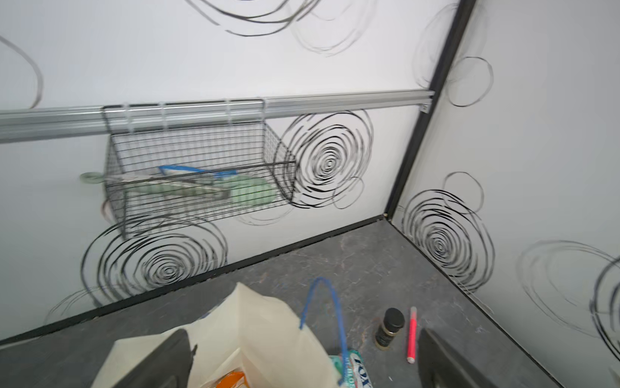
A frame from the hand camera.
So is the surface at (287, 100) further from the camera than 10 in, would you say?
yep
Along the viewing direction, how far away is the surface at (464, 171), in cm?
I'd estimate 72.1 cm.
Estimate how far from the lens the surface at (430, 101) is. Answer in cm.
Around 74.3 cm.
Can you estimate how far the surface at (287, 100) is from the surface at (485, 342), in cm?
Best guess: 71.2 cm.
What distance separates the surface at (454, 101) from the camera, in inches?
Estimated at 28.0 in.
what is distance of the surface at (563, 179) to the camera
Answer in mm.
541 mm from the camera.
